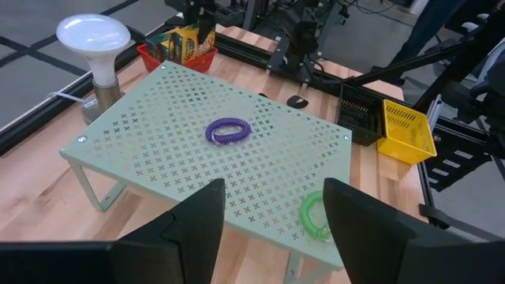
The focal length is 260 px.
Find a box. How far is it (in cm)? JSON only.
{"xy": [188, 50], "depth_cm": 54.5}
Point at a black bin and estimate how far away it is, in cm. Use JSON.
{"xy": [360, 117], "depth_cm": 65.9}
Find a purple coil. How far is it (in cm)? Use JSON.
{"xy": [229, 121], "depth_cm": 34.1}
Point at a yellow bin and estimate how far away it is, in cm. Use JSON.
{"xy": [407, 123], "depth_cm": 65.5}
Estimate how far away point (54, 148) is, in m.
0.416
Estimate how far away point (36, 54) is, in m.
1.779
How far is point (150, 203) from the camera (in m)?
0.393
